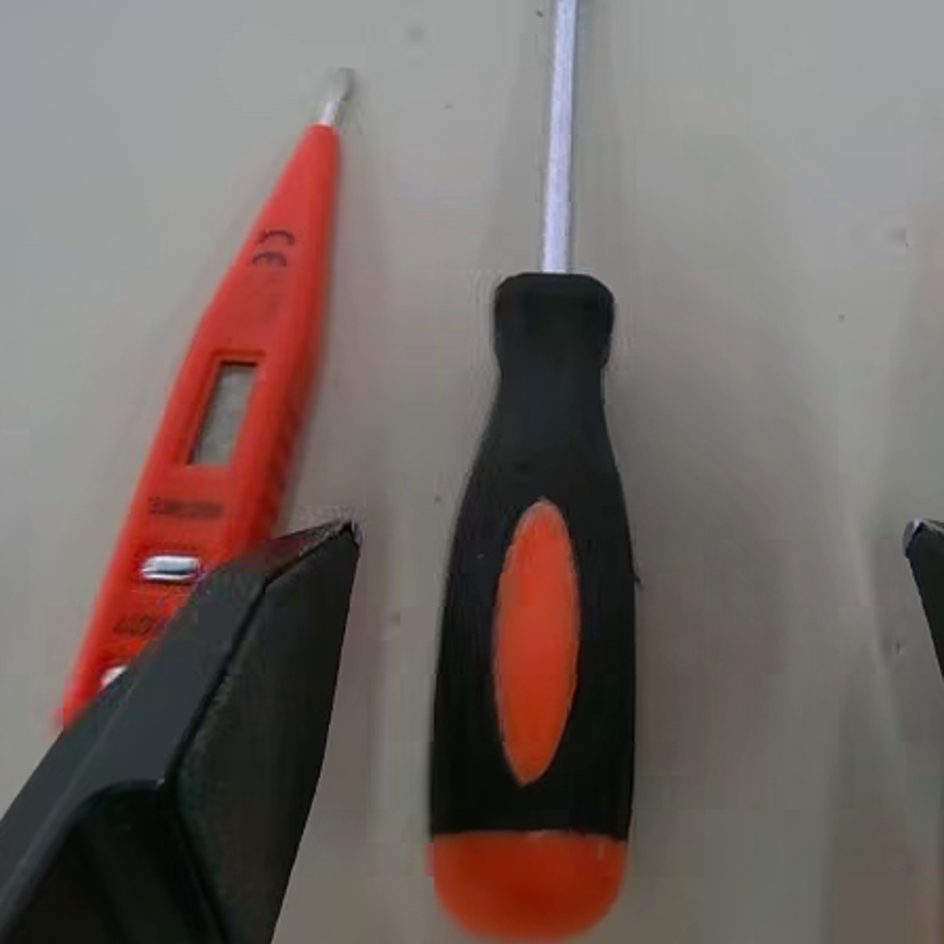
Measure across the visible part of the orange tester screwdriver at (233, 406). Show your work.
Actual size: about 1.7 cm
Edge pixels: (175, 385), (298, 429)
Size in pixels = sqrt((298 - 175)^2 + (429 - 385)^2) = 131 px
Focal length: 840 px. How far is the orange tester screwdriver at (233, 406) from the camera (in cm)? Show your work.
Depth = focal length * actual size / size in pixels = 840 * 1.7 / 131 = 10.9 cm
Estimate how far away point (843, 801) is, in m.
0.10
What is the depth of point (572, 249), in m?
0.14
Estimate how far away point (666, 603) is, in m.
0.11
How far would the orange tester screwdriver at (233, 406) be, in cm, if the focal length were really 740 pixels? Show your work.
Depth = focal length * actual size / size in pixels = 740 * 1.7 / 131 = 9.6 cm
